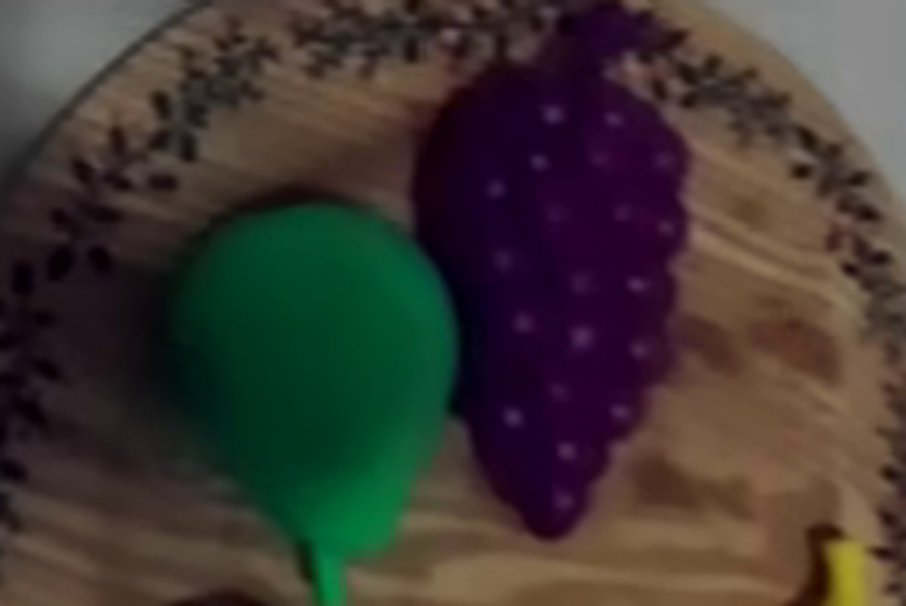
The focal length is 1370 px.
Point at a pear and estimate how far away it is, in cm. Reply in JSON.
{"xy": [309, 366], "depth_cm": 28.8}
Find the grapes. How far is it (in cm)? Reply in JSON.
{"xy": [561, 253], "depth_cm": 29.9}
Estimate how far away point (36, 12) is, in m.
0.306
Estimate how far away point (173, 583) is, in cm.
32.9
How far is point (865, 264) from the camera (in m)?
0.365
